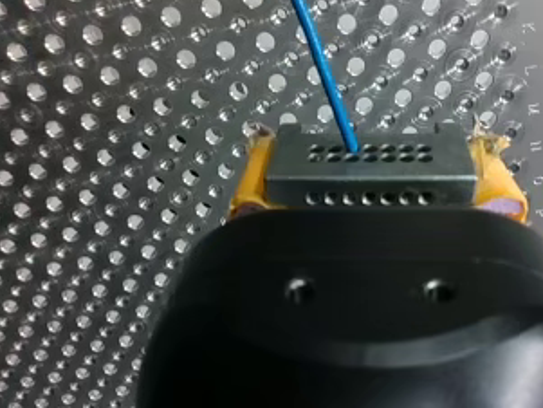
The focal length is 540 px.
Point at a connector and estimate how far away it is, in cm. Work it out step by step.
Pixel: (368, 186)
Endpoints: (267, 166), (473, 166)
Apparent size = 473 − 267 = 206 px
Real size ≈ 4.8 cm
Depth = focal length × real size / apparent size = 540 × 4.8 / 206 = 12.6 cm
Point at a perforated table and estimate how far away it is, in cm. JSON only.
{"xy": [82, 138], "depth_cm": 28.7}
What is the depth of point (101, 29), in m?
0.260
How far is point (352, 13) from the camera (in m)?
0.255
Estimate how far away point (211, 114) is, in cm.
27.8
